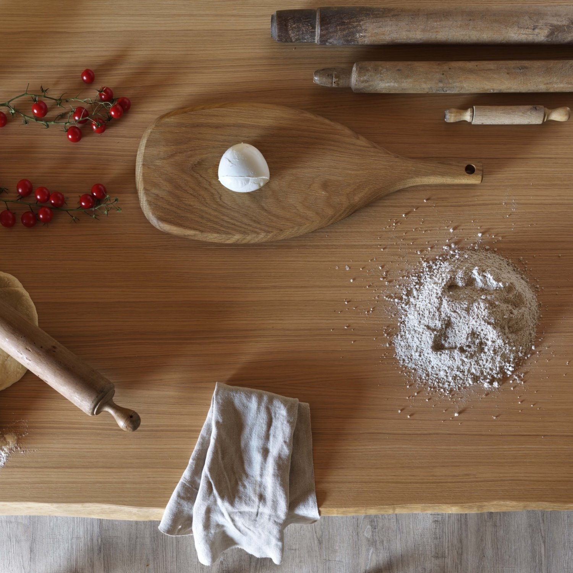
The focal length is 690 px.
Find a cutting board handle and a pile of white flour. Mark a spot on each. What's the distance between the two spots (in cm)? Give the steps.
Cutting board handle: pixel (444, 172), depth: about 104.7 cm
Pile of white flour: pixel (466, 321), depth: about 101.6 cm
Gap across the image: about 22.7 cm
Depth gap = 104.7 - 101.6 = 3.1 cm
Distance = sqrt(gap across the image^2 + depth gap^2) = sqrt(22.7^2 + 3.1^2) = 22.9 cm
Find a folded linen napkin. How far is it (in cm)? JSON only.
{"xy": [245, 475], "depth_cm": 101.4}
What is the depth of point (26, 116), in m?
1.05
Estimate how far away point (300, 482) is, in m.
1.03
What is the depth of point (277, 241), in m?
1.06
